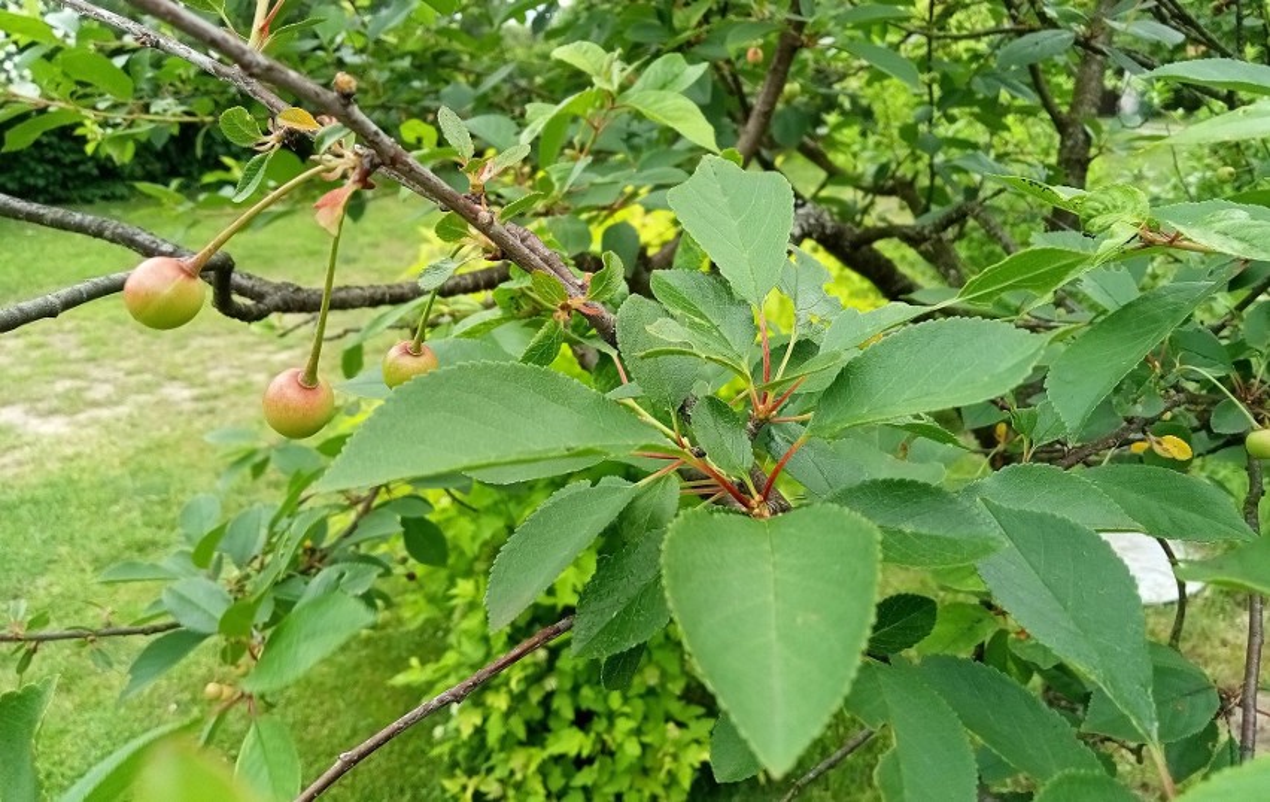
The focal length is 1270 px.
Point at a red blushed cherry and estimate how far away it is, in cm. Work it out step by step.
Position in the image: (164, 292)
Opposite edges: (124, 294), (206, 291)
Size in the image = √((206 − 124)² + (294 − 291)²) = 82 px
Actual size ≈ 1.6 cm
Distance = focal length × actual size / size in the image = 1270 × 1.6 / 82 = 24.8 cm
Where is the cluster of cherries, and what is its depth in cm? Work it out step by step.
Position in the image: (291, 386)
Opposite edges: (127, 282), (395, 386)
Size in the image = √((395 − 127)² + (386 − 282)²) = 287 px
Actual size ≈ 6.1 cm
Distance = focal length × actual size / size in the image = 1270 × 6.1 / 287 = 27.0 cm
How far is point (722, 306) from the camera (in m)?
0.234
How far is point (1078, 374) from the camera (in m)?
0.230
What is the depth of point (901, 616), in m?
0.221
